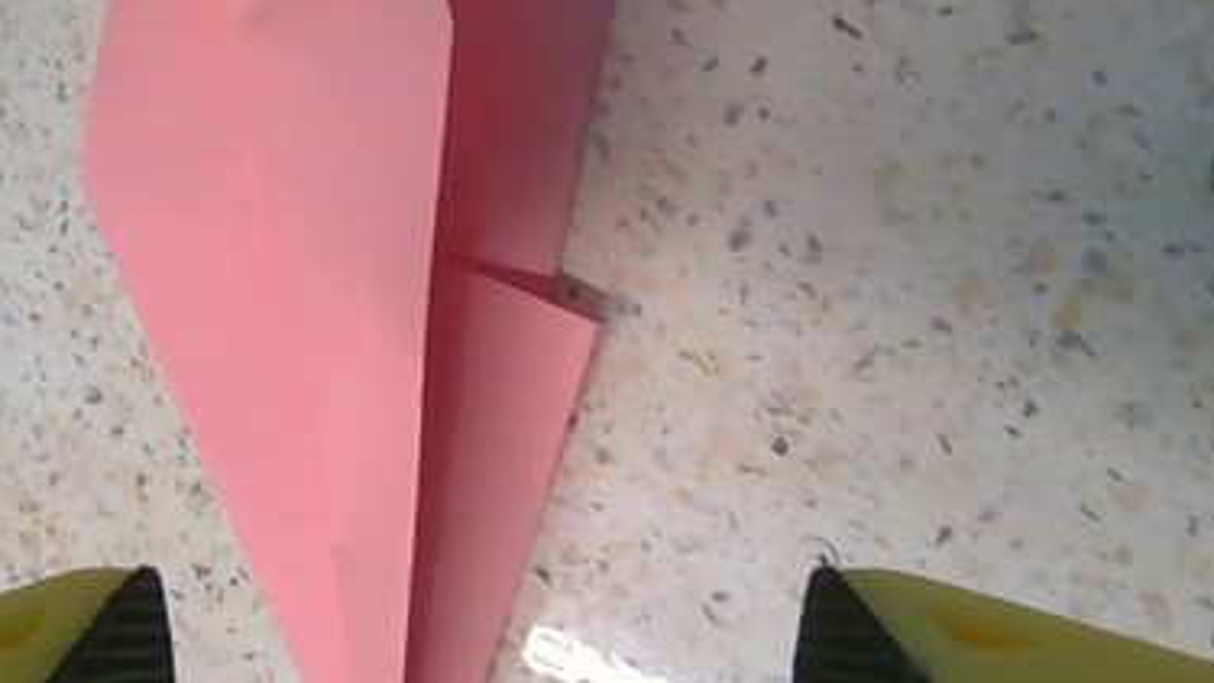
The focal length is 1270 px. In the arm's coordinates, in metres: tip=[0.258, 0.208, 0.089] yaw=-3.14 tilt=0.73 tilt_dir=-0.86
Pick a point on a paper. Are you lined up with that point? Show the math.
Paper: at (364, 17)
Where the gripper would land if lowered vertically: (802, 466)
Error right in the picture ≈ -0.051 m
Error up in the picture ≈ 0.059 m
Picture right, in the arm's axes = (cos(yaw), sin(yaw)) = (cos(-3.14), sin(-3.14)) = (-1.000, -0.002)
Picture up, in the arm's axes = (-sin(yaw), cos(yaw)) = (0.002, -1.000)
Move = error right × picture right + error up × picture up = -0.051 × (-1.000, -0.002) + 0.059 × (0.002, -1.000) = (0.051, -0.059) m
Goal = tip + move = (0.258, 0.208) + (0.051, -0.059) = (0.309, 0.149) m
Length of the move = √(0.051² + (-0.059)²) = 0.078 m
Lined up (within 0.02 m)? 0.078 ≥ 0.02, so no
